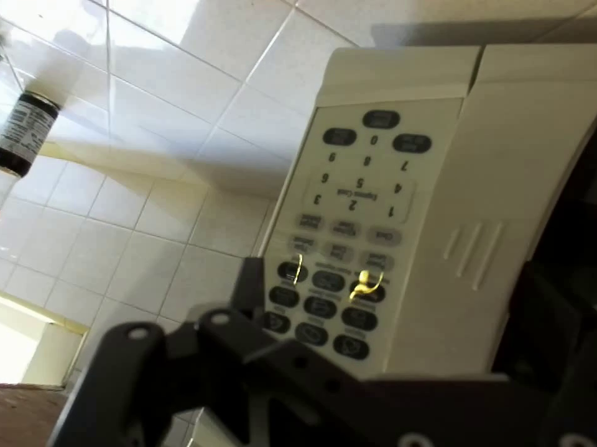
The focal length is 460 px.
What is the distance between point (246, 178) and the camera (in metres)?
0.589

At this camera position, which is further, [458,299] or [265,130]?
[265,130]

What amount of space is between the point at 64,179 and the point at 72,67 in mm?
424

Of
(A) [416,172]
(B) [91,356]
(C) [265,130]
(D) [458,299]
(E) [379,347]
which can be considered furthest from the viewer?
(B) [91,356]

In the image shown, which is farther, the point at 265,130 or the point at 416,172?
the point at 265,130

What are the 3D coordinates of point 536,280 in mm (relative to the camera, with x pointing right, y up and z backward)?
(74, -18, -142)

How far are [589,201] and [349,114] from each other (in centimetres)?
11.1

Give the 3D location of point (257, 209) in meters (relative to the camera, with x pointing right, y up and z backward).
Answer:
(-0.058, 0.020, -0.640)

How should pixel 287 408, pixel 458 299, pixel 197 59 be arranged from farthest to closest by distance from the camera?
pixel 197 59 > pixel 458 299 > pixel 287 408

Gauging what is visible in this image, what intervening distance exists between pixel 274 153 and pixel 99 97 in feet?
0.661

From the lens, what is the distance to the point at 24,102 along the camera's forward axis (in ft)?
1.797

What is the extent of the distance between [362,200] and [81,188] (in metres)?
0.711

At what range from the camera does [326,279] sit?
20.0 centimetres

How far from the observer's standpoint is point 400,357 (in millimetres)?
153

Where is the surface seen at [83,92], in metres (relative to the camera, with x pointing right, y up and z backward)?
(-0.234, 0.143, -0.498)

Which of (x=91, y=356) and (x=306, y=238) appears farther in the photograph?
(x=91, y=356)

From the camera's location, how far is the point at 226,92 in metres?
0.387

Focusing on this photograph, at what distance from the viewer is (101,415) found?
83 millimetres

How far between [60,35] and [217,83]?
0.143m

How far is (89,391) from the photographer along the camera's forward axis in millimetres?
89

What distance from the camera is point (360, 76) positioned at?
0.231 metres

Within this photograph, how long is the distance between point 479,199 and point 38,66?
47.9 centimetres

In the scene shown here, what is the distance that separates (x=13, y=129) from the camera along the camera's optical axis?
54.0 centimetres
